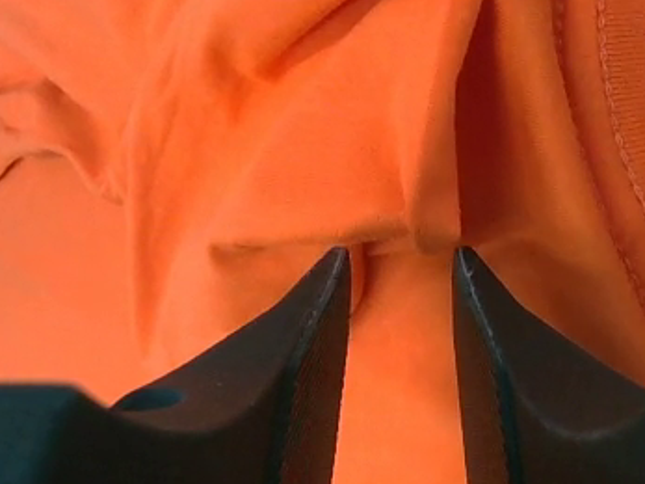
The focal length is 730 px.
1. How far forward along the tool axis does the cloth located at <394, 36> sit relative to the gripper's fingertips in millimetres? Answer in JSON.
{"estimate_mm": 43}
